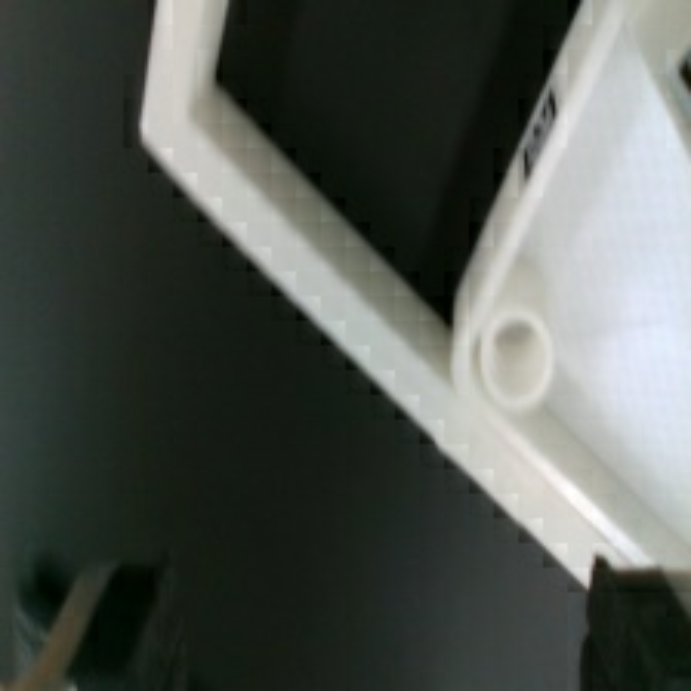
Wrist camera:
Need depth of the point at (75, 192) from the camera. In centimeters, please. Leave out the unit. 29.3
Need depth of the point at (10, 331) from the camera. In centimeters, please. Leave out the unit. 34.3
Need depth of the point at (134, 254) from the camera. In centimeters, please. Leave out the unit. 29.8
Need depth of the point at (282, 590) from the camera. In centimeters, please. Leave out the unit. 36.6
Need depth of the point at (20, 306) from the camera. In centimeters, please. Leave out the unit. 33.3
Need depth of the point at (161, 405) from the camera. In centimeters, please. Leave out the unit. 33.2
